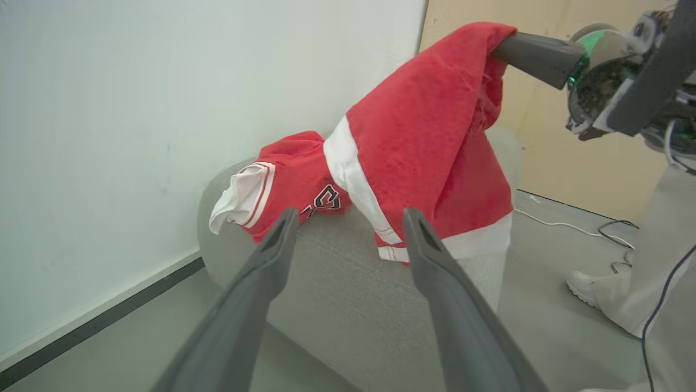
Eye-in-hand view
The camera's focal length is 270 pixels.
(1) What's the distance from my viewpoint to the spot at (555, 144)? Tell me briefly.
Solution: It's roughly 123.0 cm from the lens.
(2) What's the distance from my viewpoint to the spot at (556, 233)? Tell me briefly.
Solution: It's roughly 109.9 cm from the lens.
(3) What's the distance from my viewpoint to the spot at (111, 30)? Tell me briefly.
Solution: It's roughly 39.4 cm from the lens.
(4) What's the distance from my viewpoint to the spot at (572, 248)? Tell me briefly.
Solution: It's roughly 101.4 cm from the lens.
